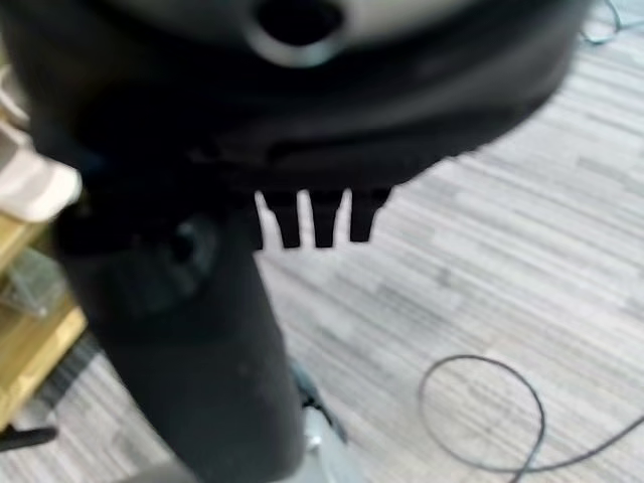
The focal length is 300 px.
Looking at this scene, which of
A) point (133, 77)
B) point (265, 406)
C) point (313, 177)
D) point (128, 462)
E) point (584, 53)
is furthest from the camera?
point (584, 53)

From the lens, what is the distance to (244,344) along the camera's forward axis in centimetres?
8.0

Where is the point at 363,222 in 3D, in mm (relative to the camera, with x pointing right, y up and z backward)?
(16, 10, -110)

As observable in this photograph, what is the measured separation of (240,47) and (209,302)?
5.0 centimetres

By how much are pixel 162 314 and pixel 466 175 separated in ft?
2.18

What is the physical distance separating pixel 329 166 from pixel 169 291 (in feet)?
0.14

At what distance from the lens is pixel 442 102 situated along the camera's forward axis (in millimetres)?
51

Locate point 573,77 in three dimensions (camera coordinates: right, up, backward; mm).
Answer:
(554, 379, -660)

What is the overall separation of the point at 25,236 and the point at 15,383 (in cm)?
26.7

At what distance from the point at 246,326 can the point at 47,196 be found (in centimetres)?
44.2

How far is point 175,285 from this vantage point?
6.4 cm

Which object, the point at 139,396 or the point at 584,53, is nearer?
the point at 139,396

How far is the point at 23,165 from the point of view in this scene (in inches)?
15.27

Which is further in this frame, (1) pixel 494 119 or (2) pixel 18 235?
(2) pixel 18 235

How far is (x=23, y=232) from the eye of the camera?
1.267ft

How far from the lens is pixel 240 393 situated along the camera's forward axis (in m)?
0.08

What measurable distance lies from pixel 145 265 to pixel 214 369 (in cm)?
3.3

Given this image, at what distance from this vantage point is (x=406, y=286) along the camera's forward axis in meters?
0.55

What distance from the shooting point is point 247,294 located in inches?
3.05

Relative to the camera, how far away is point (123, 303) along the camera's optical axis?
6.2cm

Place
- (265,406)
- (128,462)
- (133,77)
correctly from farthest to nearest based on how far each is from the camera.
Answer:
1. (128,462)
2. (265,406)
3. (133,77)

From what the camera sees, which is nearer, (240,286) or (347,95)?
(347,95)

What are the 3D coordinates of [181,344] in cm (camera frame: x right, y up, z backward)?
(-3.2, -2.2, -7.0)
